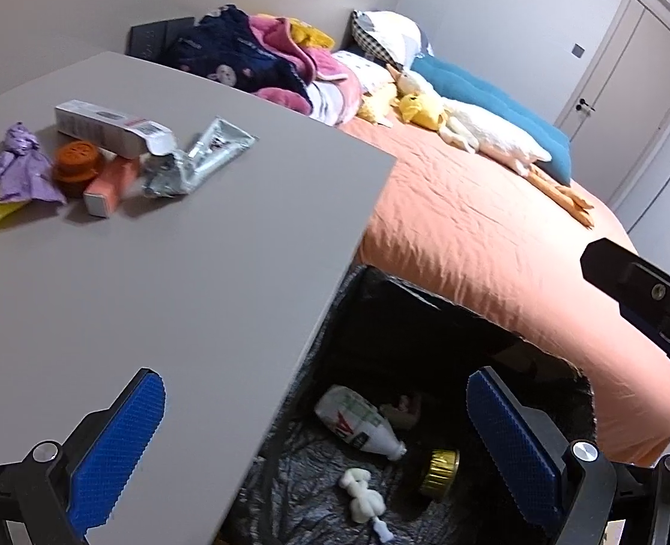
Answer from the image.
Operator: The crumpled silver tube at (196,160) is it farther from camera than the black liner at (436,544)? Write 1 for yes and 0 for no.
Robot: 0
